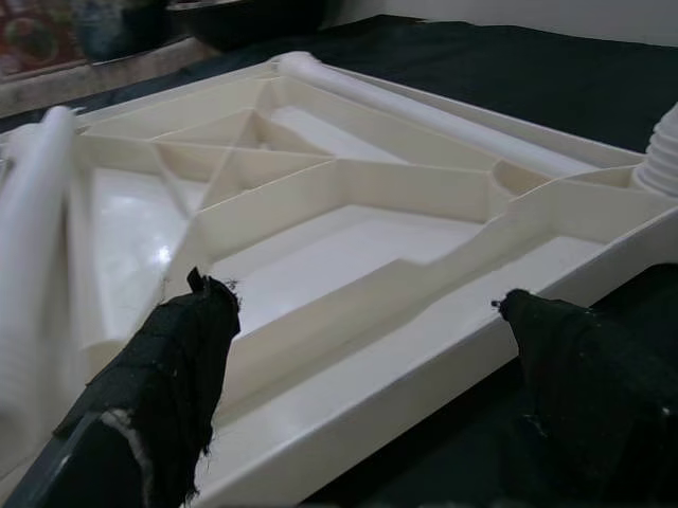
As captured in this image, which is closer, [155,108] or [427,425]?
[427,425]

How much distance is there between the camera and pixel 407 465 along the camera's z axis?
13.6cm

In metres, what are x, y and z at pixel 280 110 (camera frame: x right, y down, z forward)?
(-0.067, -0.150, 0.453)

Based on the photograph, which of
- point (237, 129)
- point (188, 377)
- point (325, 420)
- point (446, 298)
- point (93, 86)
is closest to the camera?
point (188, 377)

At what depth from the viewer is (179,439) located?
6.9 centimetres

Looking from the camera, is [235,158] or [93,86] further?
[93,86]

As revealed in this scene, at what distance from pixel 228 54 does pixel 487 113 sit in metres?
0.654

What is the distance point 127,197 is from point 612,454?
1.122ft

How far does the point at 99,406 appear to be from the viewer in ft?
0.191

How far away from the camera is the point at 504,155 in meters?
0.253

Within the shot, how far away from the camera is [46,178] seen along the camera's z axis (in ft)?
0.942

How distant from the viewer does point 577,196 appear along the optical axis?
0.650ft

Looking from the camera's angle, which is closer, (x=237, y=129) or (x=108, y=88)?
(x=237, y=129)

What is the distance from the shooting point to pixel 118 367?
0.066 metres

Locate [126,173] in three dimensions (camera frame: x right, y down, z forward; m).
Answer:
(-0.189, -0.071, 0.377)

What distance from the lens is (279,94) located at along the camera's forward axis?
1.511 ft

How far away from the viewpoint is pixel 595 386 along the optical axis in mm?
71

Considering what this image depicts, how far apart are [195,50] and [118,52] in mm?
167

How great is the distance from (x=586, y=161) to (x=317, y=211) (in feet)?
0.492

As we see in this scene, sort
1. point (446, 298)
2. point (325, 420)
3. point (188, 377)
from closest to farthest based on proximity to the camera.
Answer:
point (188, 377), point (325, 420), point (446, 298)

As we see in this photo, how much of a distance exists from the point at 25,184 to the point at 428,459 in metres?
0.283

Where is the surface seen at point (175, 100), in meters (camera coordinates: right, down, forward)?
(-0.179, -0.164, 0.460)

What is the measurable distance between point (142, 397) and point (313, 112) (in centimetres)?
39.2
